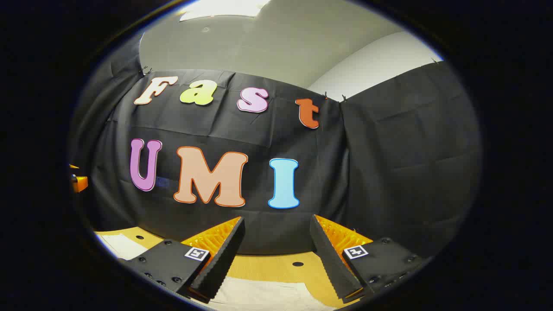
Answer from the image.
Q1. Estimate the distance between the camera and the spot at 258,197. Report lengths in millimetres. Return JSON.
A1. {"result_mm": 668}

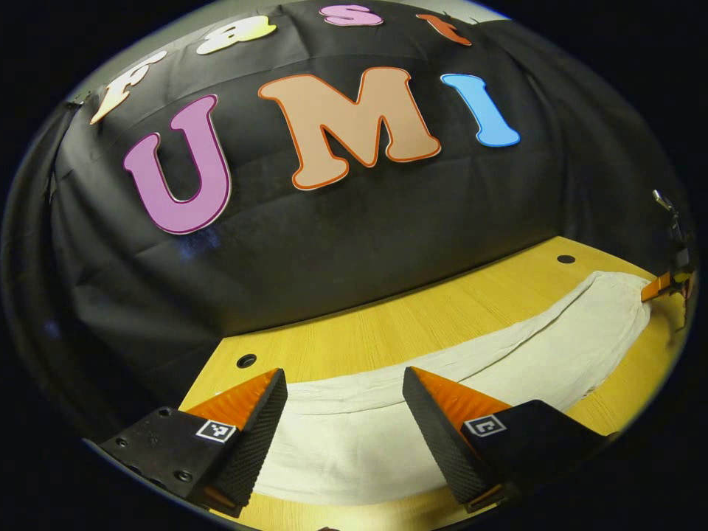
Q2. Estimate the distance between the camera and the black cloth wall at pixel 345,243. Report lengths in millimetres. Return JSON.
A2. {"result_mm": 495}

